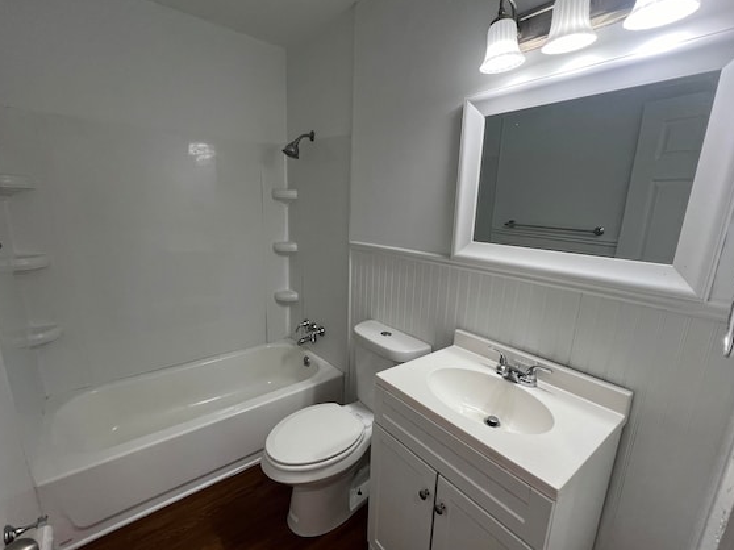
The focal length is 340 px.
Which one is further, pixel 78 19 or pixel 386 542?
pixel 78 19

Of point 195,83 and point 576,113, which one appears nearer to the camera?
point 576,113

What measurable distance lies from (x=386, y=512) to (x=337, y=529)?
465 mm

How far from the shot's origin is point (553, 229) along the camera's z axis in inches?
44.0

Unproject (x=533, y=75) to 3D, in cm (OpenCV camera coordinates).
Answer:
(53, -63, 110)

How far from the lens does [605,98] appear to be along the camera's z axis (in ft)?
3.22

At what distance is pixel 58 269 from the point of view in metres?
1.68

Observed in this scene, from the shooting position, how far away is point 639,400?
957 millimetres

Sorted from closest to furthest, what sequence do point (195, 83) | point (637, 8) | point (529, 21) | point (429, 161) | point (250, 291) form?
point (637, 8) → point (529, 21) → point (429, 161) → point (195, 83) → point (250, 291)

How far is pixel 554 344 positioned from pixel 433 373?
0.41 m

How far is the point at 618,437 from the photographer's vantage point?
0.99 metres

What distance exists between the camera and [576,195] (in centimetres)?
107

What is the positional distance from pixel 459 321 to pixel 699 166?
2.74ft

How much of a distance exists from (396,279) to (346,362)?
708 mm

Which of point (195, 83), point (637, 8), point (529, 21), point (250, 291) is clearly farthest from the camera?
point (250, 291)

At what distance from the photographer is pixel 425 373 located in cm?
118

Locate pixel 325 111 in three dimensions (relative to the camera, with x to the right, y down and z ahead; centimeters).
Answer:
(-24, -95, 200)

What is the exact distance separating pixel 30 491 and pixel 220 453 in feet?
2.34

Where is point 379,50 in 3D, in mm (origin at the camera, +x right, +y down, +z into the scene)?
(57, -1038, 1610)

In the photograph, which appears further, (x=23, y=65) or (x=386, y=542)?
(x=23, y=65)

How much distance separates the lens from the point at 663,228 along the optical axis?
0.90m

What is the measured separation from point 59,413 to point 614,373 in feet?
7.80

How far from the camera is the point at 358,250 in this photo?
1.86m
